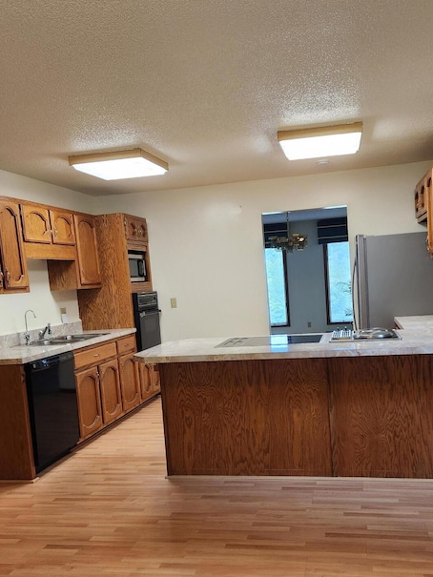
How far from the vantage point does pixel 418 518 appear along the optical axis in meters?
2.53

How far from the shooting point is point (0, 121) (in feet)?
10.6

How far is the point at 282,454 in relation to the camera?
3.23 meters

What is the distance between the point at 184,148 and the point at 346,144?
1250 millimetres

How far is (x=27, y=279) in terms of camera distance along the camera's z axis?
4.18 meters

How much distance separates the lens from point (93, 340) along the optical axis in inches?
180

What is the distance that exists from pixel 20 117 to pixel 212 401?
2.09 metres

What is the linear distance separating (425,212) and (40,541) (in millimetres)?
3894

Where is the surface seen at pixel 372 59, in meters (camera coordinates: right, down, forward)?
(0.78, -1.13, 2.61)

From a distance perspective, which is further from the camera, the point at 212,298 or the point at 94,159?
the point at 212,298

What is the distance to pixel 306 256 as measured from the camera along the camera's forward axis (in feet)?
30.7

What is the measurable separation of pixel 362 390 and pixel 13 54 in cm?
253

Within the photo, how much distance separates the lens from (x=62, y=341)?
4.56m

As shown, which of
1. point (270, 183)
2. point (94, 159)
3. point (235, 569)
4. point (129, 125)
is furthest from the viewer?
point (270, 183)

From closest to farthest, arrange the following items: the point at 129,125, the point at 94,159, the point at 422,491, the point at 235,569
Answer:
1. the point at 235,569
2. the point at 422,491
3. the point at 129,125
4. the point at 94,159

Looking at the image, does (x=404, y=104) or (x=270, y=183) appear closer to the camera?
(x=404, y=104)

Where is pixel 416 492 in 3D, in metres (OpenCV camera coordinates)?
(1.17, 1.20, 2.84)

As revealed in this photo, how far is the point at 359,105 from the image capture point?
3288mm

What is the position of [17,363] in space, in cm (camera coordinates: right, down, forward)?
(-137, 53, 355)

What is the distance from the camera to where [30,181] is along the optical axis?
4908 millimetres

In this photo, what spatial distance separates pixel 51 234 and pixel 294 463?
2.90 meters

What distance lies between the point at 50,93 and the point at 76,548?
7.81ft
